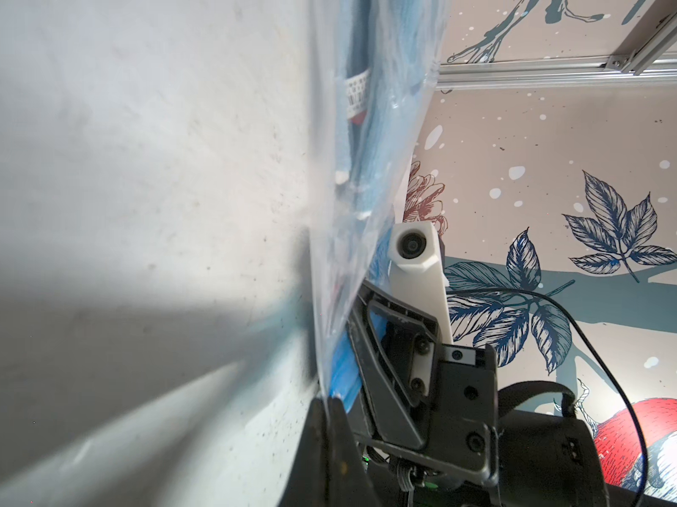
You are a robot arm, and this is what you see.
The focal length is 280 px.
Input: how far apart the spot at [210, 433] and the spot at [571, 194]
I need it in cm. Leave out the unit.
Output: 78.7
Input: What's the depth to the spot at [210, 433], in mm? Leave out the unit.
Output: 85
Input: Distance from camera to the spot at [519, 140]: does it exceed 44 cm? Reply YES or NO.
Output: YES.
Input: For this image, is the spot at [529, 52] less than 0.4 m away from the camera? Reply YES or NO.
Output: NO.
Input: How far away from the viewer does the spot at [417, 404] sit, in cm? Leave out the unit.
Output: 14.1
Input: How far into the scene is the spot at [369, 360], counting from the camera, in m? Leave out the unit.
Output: 0.130
